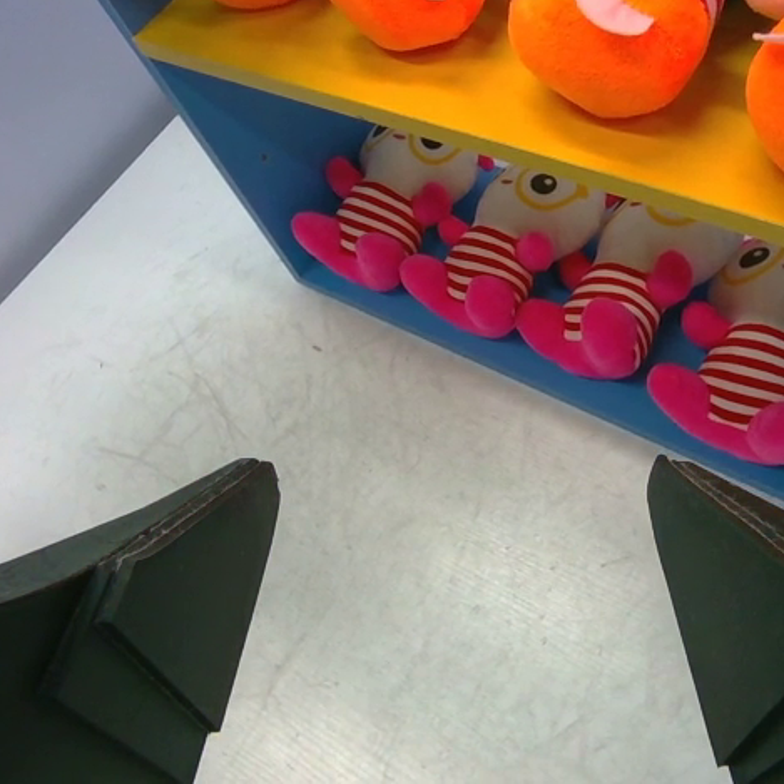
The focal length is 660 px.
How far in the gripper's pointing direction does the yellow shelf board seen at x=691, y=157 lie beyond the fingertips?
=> Roughly 17.3 cm ahead of the tips.
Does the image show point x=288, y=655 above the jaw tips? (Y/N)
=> N.
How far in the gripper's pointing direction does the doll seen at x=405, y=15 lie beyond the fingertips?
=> Roughly 25.4 cm ahead of the tips.
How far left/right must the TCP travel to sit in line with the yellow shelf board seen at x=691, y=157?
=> About 10.1 cm right, I think.
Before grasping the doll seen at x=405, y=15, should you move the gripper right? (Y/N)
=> N
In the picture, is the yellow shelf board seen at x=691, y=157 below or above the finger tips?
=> The yellow shelf board seen at x=691, y=157 appears above the finger tips in the picture.
